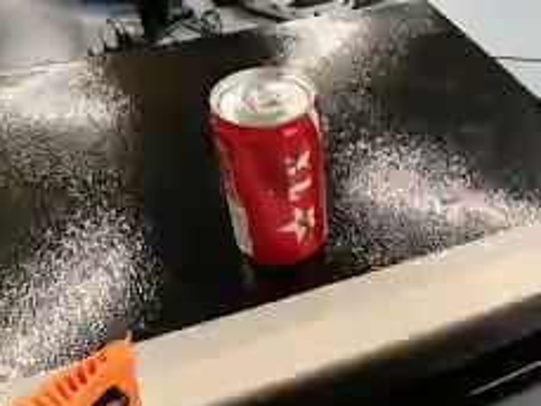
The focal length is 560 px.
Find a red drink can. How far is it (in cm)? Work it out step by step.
Position in the image: (268, 173)
Opposite edges: (257, 69), (289, 265)
Span in pixels = √((289 − 257)² + (265 − 69)²) = 199 px
Real span ≈ 11.3 cm
Depth = focal length × real span / span in pixels = 560 × 11.3 / 199 = 31.8 cm
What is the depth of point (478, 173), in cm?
40.6
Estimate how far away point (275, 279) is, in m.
0.333
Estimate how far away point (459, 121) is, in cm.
45.1
